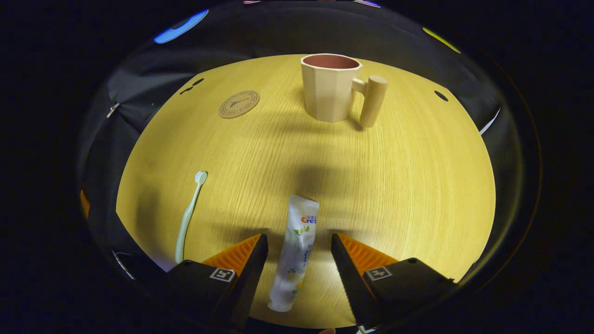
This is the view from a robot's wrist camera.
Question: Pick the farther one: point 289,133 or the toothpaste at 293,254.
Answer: point 289,133

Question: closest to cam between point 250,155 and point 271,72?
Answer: point 250,155

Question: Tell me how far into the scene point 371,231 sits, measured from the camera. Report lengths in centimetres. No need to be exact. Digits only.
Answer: 15

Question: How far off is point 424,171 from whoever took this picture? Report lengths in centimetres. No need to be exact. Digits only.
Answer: 16

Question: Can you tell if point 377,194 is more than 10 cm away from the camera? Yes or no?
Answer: Yes

